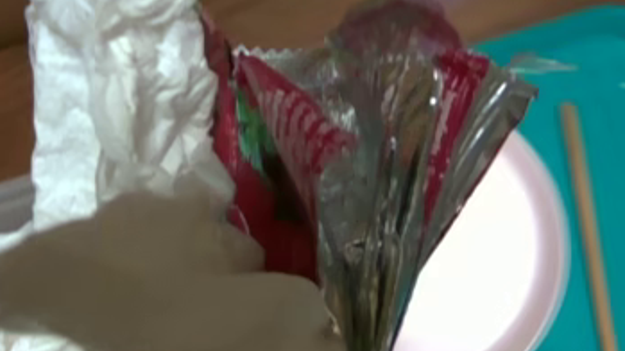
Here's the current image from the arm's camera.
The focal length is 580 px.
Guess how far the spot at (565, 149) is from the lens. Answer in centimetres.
35.8 cm
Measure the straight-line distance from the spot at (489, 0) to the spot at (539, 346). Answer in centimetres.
22.2 cm
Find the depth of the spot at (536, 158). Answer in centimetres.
33.9 cm
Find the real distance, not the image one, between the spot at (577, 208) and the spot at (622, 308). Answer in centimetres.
6.4 cm
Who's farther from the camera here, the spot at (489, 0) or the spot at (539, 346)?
The spot at (489, 0)
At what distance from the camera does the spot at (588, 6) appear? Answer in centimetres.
37.9 cm
